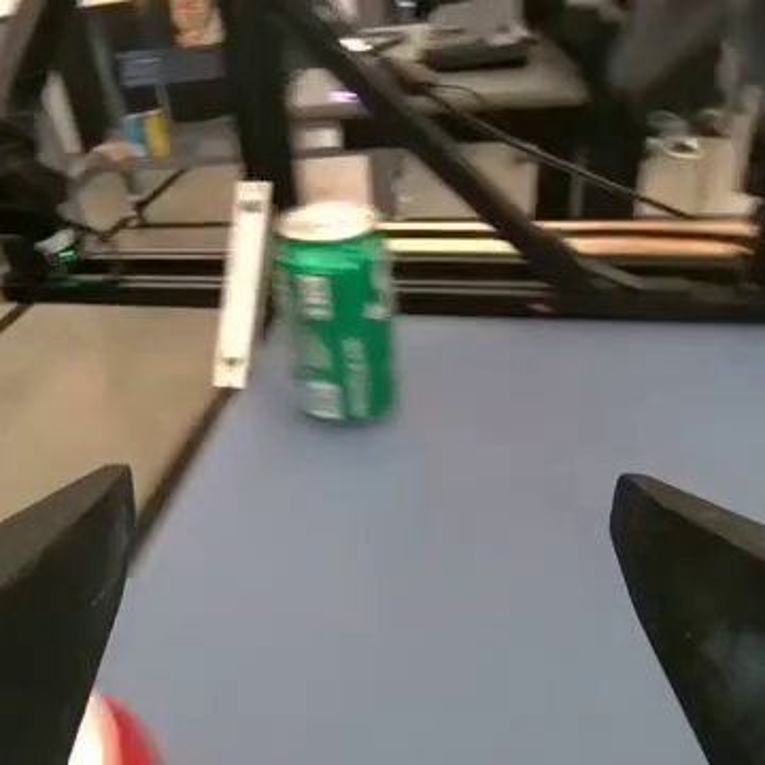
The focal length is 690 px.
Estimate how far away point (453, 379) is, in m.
0.452
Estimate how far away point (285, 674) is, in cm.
29.2
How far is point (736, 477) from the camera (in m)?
0.352
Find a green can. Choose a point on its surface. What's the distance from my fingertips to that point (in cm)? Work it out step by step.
Where the fingertips would meet: pixel (379, 503), depth ≈ 10.9 cm
Green can: pixel (332, 311), depth ≈ 37.4 cm
Forward = object depth - fingertip depth = 37.4 - 10.9 = 26.5 cm
Right of the fingertips ≈ 0.0 cm
Down from the fingertips ≈ -5.9 cm
Total distance = sqrt(forward^2 + right^2 + down^2) = sqrt(26.5^2 + 0.0^2 + (-5.9)^2) = 27.1 cm
